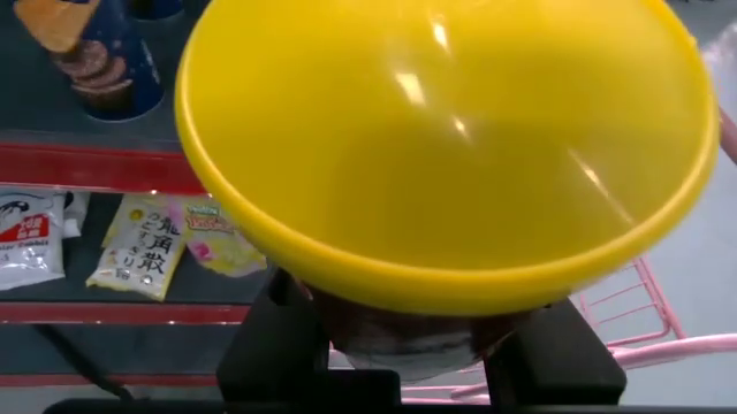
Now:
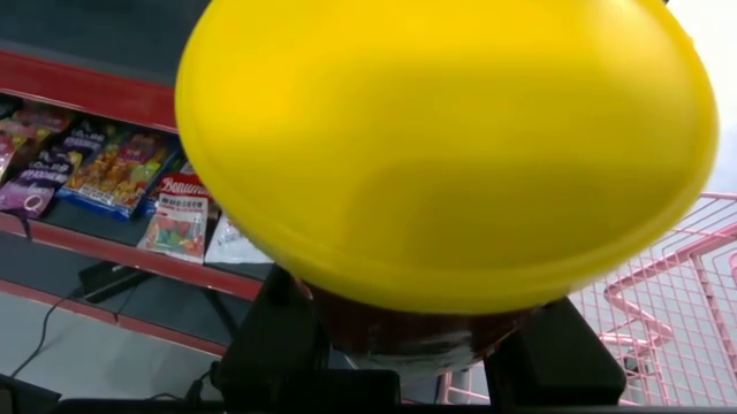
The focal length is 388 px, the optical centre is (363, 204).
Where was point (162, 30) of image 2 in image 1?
out of view
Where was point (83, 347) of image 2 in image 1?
out of view
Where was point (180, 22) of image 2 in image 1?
out of view
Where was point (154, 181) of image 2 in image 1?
out of view
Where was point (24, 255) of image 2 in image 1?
out of view
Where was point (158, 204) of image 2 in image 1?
out of view
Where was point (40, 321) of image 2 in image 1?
out of view
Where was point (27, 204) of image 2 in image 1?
out of view
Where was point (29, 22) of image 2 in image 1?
out of view
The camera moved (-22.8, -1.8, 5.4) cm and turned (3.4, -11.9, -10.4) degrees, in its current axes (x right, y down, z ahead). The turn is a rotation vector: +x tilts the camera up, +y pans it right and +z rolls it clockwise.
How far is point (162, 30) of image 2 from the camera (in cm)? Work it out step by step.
Match in image 1: out of view, so can't triangulate
Depth by eye: about 39.2 cm
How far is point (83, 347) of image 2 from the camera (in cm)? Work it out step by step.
Match in image 1: out of view, so can't triangulate
Depth by eye: about 107.3 cm
